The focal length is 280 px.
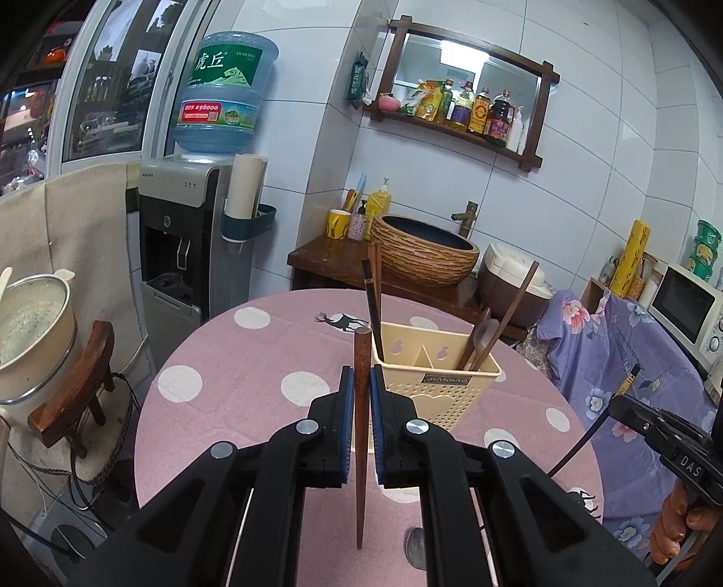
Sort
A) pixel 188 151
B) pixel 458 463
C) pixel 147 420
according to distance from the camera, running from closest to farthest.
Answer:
pixel 458 463 < pixel 147 420 < pixel 188 151

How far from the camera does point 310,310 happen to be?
572 mm

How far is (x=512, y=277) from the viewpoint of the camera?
690 mm

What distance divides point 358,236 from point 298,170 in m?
0.389

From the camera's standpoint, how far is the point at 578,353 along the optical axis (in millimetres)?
683

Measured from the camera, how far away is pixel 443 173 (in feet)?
3.414

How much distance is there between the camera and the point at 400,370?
239mm

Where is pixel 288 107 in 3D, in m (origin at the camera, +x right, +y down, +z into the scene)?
(-0.229, -0.612, 0.689)

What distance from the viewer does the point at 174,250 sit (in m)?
0.705

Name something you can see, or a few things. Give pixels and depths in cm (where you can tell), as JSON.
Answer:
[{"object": "stick", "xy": [509, 313], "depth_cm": 28.1}, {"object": "reddish-brown wooden chopstick", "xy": [361, 433]}, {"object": "pink dotted table", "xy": [252, 375], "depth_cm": 37.7}, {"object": "wooden stool", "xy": [74, 393]}, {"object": "woven basin", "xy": [425, 253], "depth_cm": 76.9}, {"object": "water dispenser", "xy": [194, 235]}]

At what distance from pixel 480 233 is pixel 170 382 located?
47.20 inches

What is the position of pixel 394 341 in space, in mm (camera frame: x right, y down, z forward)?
(36, 42, 306)

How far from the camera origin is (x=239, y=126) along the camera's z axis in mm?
601

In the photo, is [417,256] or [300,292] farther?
[417,256]

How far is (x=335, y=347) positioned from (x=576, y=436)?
525mm

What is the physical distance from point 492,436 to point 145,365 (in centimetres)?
119.8

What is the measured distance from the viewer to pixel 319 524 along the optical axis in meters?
0.214

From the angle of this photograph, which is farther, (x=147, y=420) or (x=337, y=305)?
(x=337, y=305)
